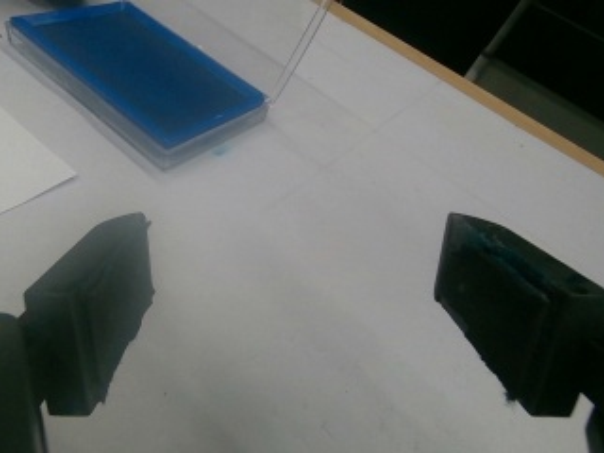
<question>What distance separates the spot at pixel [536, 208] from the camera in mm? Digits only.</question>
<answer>304</answer>
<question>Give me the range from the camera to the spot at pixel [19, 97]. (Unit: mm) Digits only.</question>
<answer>203</answer>
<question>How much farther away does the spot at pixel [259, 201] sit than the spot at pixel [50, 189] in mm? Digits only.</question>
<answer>42</answer>
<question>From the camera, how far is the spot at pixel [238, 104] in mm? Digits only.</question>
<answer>241</answer>
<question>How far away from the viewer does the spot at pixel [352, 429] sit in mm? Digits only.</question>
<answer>153</answer>
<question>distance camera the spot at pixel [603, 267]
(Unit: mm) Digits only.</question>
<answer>283</answer>
